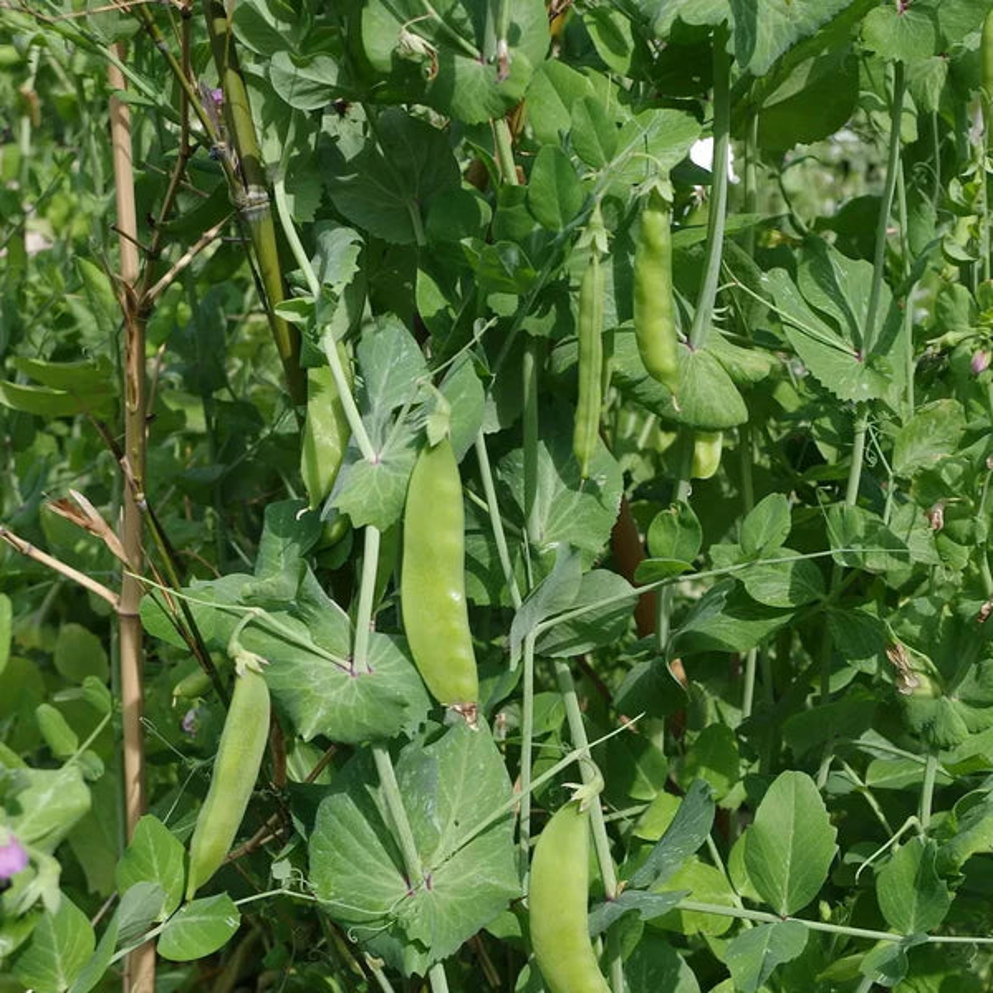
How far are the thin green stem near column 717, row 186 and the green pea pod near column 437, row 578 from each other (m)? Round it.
Approximately 0.15 meters.
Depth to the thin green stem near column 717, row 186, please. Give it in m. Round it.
Approximately 0.66 meters.
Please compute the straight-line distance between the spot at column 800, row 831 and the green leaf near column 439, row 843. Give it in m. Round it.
Approximately 0.12 meters.
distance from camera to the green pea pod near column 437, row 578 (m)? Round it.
Approximately 0.65 meters.
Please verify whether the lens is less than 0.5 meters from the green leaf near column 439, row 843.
No.
